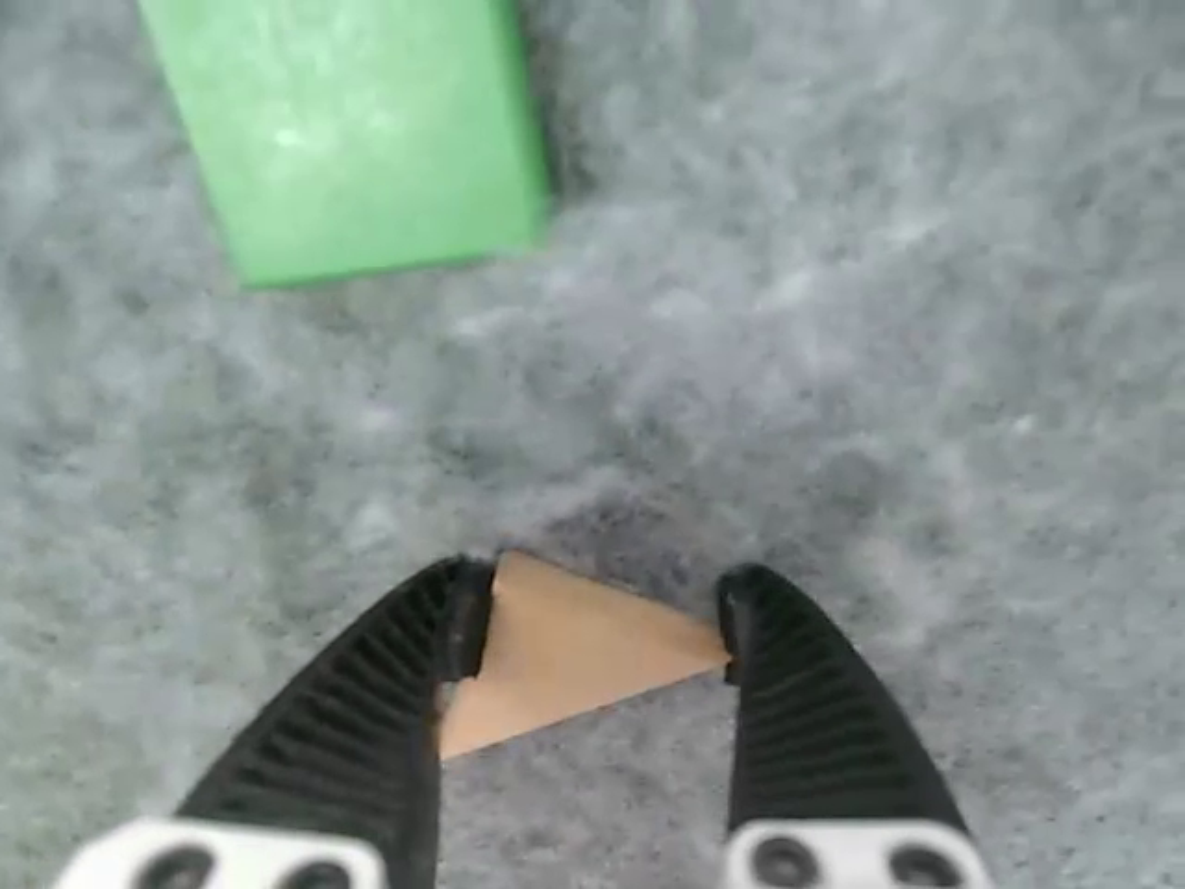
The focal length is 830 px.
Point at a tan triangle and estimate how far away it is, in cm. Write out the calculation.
Location: (567, 652)
Opposite edges: (536, 557), (587, 710)
Apparent size = sqrt((587 - 536)**2 + (710 - 557)**2) = 161 px
Actual size ~ 2.2 cm
Distance = focal length * actual size / apparent size = 830 * 2.2 / 161 = 11.3 cm
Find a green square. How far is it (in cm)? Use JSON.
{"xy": [345, 126], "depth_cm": 8.5}
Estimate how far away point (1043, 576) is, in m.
0.121
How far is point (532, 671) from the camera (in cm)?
11.2
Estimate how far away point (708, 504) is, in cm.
11.5
